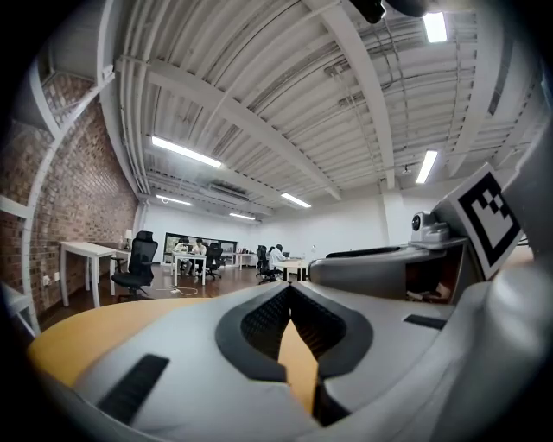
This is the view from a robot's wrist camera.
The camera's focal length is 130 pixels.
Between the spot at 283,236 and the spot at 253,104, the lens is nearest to the spot at 253,104.
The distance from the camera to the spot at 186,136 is 1.8 meters.
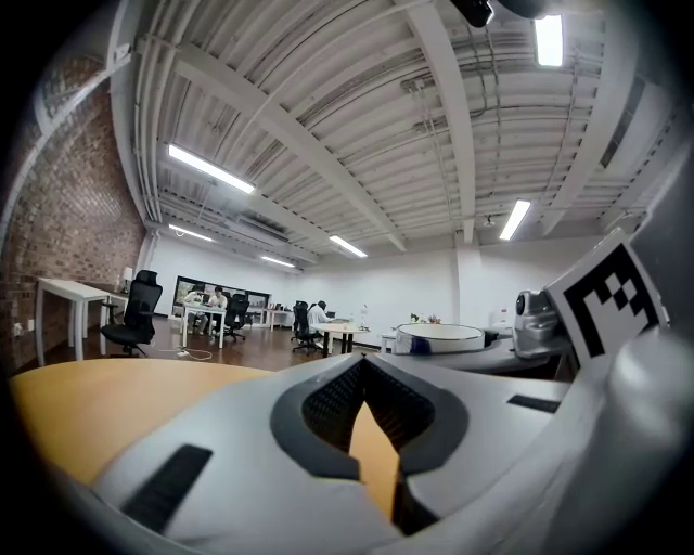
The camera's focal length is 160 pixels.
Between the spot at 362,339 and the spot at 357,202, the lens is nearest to the spot at 357,202.
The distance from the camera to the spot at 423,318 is 3.5 meters.
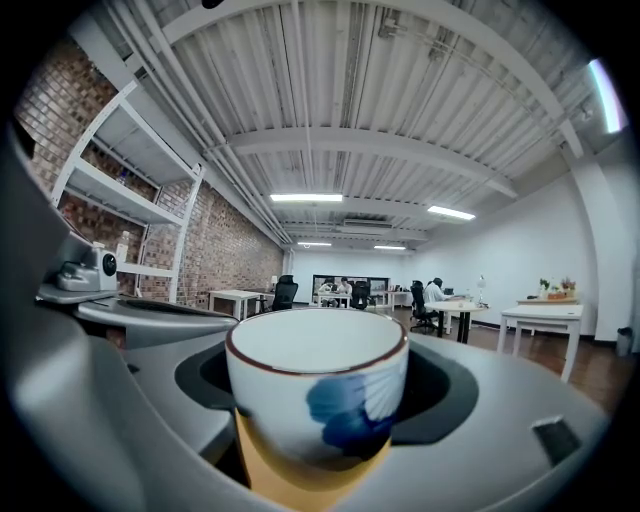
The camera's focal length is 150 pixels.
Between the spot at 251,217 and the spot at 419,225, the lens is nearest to the spot at 251,217.
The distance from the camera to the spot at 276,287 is 2.6 meters.
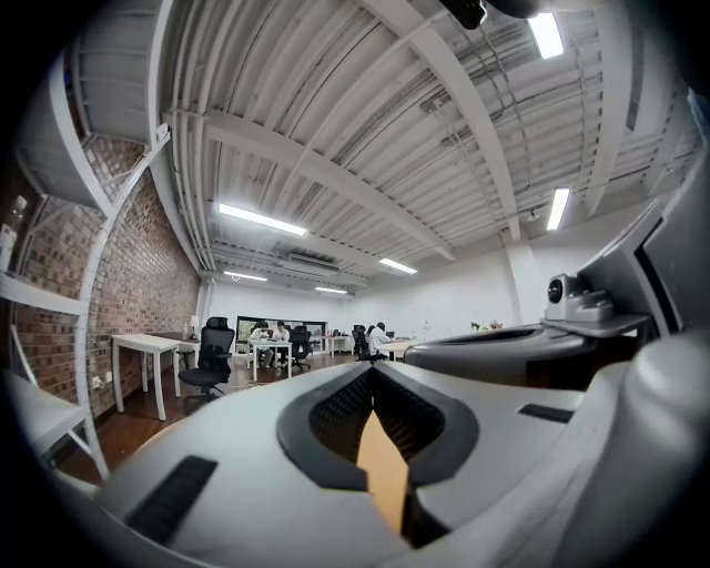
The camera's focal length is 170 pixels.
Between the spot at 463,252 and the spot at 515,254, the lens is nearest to the spot at 515,254.
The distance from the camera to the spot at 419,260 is 4.4 meters.
